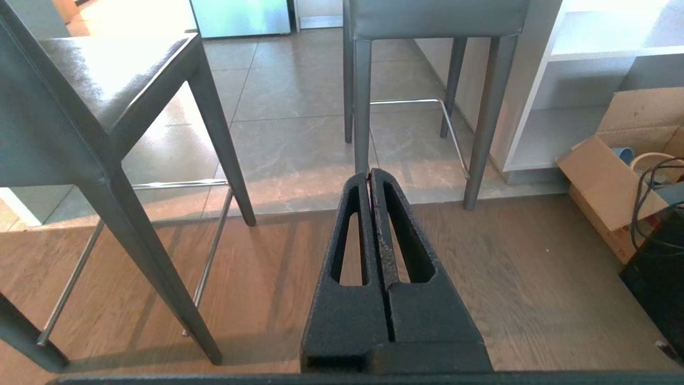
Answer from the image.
Judging from the image, how far is the point at (214,122) from the point at (328,33) (mm)? Roughly is fine. Answer: 1776
Judging from the image, how far is the point at (162,133) from the point at (273,232) (mm)? Roughly is fine. Answer: 790
Judging from the image, how far is the point at (656,260) from the point at (646,185) (mm)? Roughly is fine. Answer: 173
Along the viewing direction, how far away is the point at (162,133) (mm)? Roughly is fine. Answer: 1449
Please compare the point at (239,217) and the point at (328,33) and say which is nearer to the camera. Answer: point at (239,217)
What distance separates the point at (656,260) from the camera (mm)? Roughly is fine. Answer: 778
